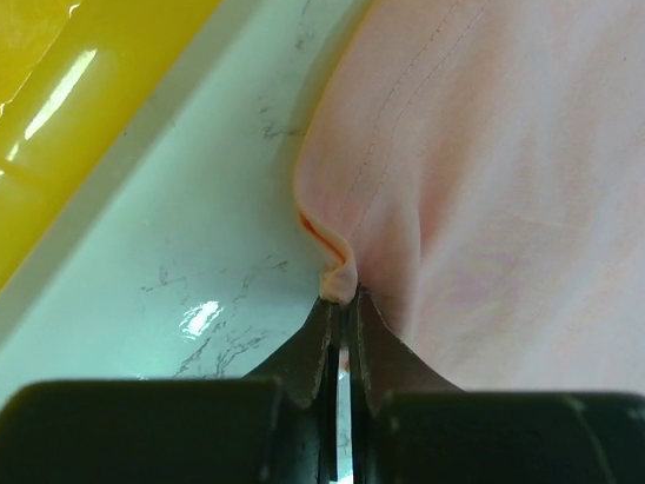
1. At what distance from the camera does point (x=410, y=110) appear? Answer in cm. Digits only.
13.3
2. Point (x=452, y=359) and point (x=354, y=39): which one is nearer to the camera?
point (x=354, y=39)
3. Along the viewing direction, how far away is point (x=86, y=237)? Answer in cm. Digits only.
12.9
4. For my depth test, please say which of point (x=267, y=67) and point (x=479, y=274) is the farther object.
point (x=479, y=274)
